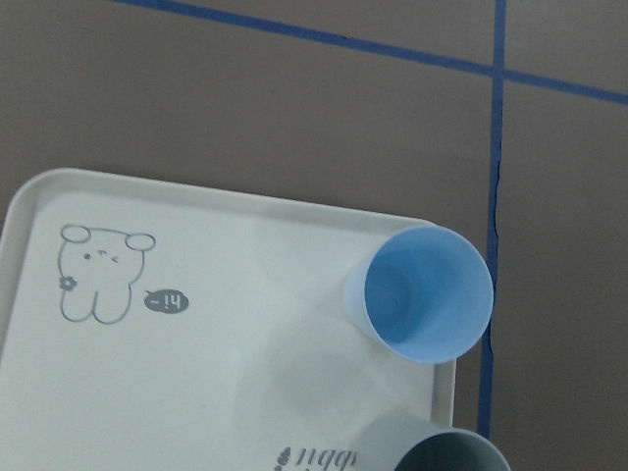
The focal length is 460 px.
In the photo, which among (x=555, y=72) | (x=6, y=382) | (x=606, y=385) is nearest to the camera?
(x=6, y=382)

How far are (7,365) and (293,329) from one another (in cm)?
18.0

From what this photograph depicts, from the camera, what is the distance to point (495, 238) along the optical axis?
14.04 inches

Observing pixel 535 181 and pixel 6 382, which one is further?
pixel 535 181

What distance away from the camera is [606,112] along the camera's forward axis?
0.39 m

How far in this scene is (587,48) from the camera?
0.40 metres

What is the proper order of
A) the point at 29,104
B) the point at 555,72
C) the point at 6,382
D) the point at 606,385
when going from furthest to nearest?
the point at 555,72, the point at 606,385, the point at 29,104, the point at 6,382

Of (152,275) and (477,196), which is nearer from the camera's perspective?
(152,275)

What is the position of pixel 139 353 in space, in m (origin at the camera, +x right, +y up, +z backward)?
(-0.113, -0.075, -0.296)

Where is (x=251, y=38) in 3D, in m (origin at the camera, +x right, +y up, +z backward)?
(-0.048, 0.152, -0.347)

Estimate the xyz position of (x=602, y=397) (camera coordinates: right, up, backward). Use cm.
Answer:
(22.3, -12.4, -35.1)

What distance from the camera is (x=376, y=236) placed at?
338mm

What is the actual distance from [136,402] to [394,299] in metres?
0.19

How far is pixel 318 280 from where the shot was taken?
32.5 cm

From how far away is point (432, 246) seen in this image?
0.28 m

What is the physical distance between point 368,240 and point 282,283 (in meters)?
0.07

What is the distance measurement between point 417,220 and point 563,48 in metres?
0.22

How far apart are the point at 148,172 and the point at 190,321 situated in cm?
10.8

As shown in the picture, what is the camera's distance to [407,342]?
0.29 m

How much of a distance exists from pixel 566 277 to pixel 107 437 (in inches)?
13.83

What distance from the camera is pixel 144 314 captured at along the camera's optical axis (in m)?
0.30

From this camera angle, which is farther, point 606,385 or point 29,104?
point 606,385

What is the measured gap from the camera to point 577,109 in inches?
15.34
